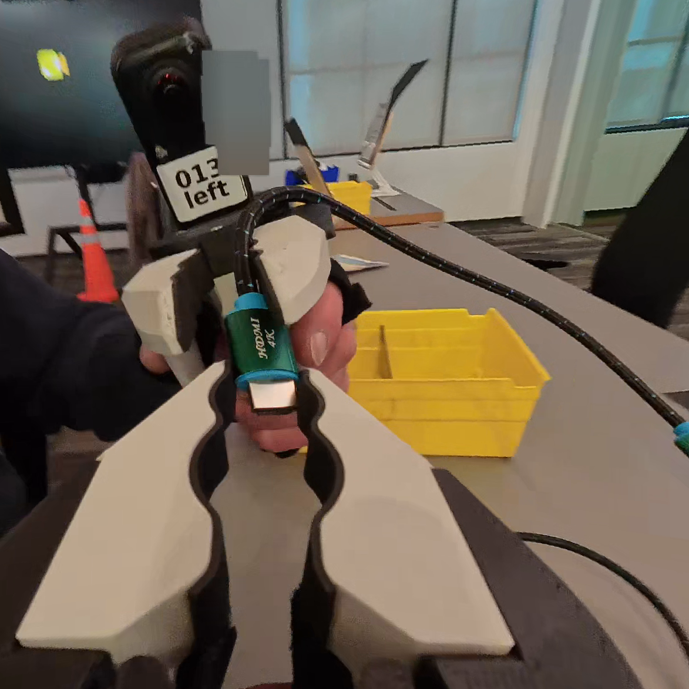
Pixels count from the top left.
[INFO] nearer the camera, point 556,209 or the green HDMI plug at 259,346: green HDMI plug at 259,346
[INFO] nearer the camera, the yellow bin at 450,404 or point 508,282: yellow bin at 450,404
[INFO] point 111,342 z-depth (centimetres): 37
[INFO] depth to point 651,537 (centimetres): 44
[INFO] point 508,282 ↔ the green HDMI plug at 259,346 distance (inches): 45
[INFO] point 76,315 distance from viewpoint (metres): 0.39
